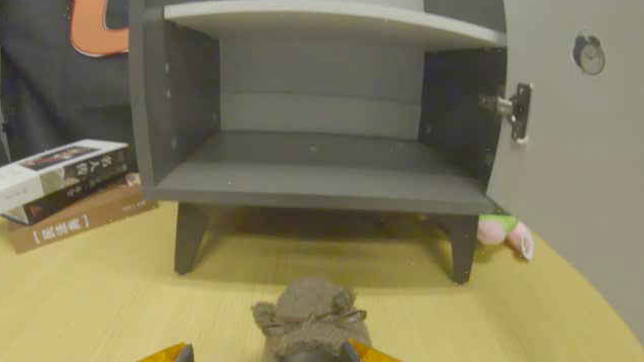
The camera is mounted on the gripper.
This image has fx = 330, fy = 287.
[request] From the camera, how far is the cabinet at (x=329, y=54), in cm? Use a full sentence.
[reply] In camera coordinates, the cabinet at (x=329, y=54) has a depth of 48.1 cm.
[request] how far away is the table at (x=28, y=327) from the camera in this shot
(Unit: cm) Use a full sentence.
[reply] The distance between the lens and the table at (x=28, y=327) is 19.2 cm.
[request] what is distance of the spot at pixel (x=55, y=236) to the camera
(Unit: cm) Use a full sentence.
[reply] The camera sees the spot at pixel (x=55, y=236) at a depth of 35.8 cm.
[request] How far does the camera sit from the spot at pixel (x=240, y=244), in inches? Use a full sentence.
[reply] The depth of the spot at pixel (x=240, y=244) is 16.0 in.
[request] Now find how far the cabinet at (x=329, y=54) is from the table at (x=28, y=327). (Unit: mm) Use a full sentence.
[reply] The segment joining the table at (x=28, y=327) and the cabinet at (x=329, y=54) has a length of 578 mm.
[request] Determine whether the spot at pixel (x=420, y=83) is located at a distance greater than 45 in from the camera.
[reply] No
